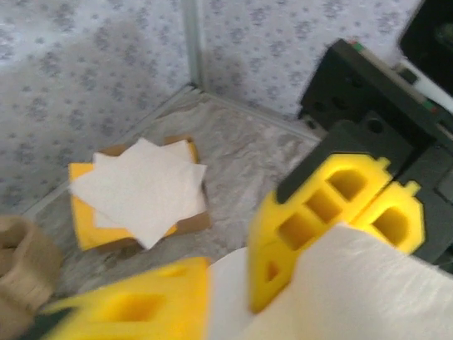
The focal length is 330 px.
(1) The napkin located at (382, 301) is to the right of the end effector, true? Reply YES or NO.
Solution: YES
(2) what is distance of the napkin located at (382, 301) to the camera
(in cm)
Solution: 6.1
